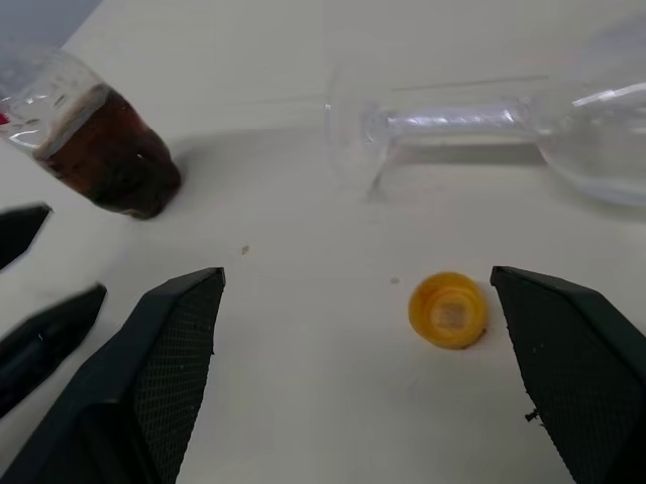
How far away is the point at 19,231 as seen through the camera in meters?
0.226

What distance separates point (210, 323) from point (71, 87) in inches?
9.07

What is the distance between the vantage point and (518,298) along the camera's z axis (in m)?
0.090

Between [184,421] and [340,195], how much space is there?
0.181 m

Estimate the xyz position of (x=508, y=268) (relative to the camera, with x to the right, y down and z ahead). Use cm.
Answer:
(4.7, 0.7, 9.7)

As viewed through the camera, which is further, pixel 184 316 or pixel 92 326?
pixel 92 326

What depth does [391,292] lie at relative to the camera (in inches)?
7.71

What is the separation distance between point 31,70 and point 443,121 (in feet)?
0.797

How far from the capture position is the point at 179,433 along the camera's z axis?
72 millimetres

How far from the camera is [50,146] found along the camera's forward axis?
242 millimetres

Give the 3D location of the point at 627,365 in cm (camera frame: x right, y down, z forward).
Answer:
(4.7, 1.9, 6.0)

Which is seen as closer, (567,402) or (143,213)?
(567,402)

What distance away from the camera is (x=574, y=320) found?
71 mm

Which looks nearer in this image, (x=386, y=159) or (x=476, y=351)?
(x=476, y=351)

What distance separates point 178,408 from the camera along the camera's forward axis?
2.81 inches

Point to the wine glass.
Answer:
(564,126)

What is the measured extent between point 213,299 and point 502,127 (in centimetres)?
16.9

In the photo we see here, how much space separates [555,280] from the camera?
0.085 meters
